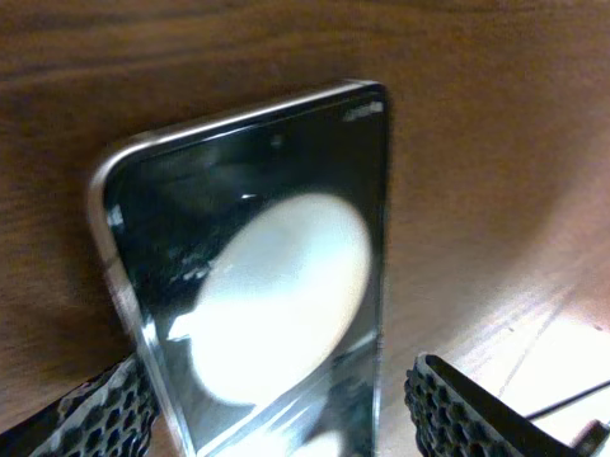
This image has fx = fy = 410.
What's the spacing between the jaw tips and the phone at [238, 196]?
The gap between the jaw tips and the phone at [238, 196] is about 43 millimeters.
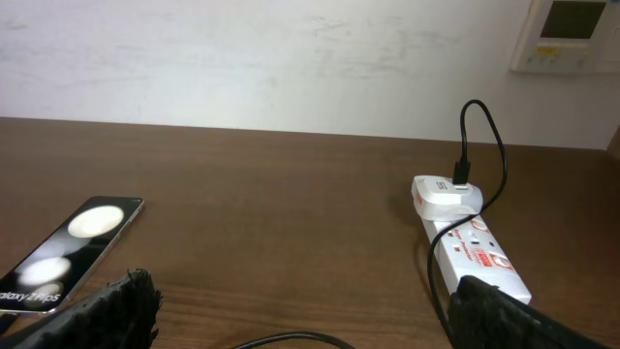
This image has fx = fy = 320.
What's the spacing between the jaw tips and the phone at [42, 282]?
The gap between the jaw tips and the phone at [42, 282] is about 316 millimeters.
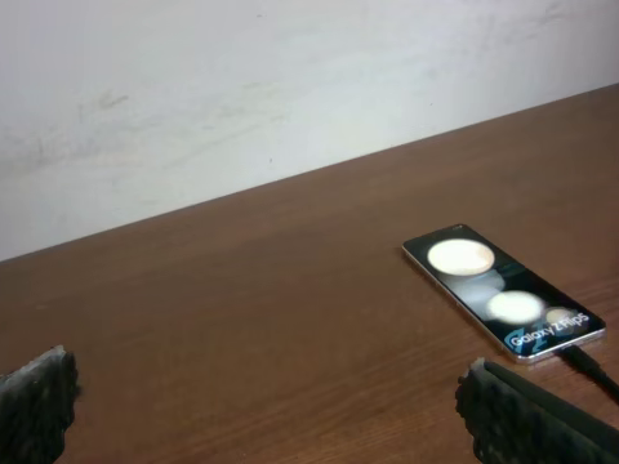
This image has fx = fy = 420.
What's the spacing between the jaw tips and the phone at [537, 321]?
The gap between the jaw tips and the phone at [537, 321] is about 281 millimeters.
